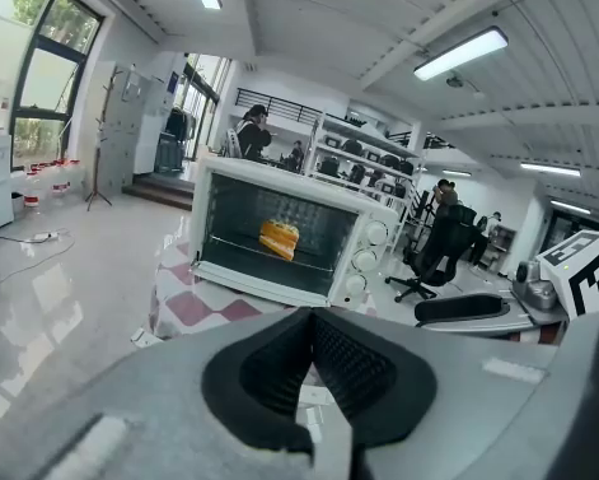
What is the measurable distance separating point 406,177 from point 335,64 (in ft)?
7.646

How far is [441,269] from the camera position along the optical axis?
1.622m

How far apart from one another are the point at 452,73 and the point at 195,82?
5.255m

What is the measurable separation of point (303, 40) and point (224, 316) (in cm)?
340.4

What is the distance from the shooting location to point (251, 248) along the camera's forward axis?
44.3 cm

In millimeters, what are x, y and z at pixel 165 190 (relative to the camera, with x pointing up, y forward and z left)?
(737, 2657, 2149)

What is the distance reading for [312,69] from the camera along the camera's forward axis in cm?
252.4

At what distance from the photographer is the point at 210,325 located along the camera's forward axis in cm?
32.6

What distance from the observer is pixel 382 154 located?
112.44 inches

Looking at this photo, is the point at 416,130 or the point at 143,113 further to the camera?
the point at 416,130

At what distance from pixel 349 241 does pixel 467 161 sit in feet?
17.208

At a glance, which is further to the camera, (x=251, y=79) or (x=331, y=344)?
(x=251, y=79)

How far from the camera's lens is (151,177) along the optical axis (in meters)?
2.736

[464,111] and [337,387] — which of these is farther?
[464,111]

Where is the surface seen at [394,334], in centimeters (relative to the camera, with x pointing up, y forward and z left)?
(-4.1, 7.3, -3.9)

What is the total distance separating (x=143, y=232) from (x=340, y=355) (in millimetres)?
2370

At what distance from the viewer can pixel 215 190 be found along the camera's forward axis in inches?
15.55

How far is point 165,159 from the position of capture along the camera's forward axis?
3221 mm

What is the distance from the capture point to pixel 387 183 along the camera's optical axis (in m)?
3.048

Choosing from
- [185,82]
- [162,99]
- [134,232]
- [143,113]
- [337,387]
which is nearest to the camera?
[337,387]

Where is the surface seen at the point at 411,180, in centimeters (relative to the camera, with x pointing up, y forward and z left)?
(103.7, 302.6, -202.2)

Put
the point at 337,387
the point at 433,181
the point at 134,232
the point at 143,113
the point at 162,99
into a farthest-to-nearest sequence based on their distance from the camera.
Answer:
the point at 433,181 > the point at 162,99 > the point at 143,113 > the point at 134,232 > the point at 337,387

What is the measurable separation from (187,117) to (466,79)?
5.157 meters
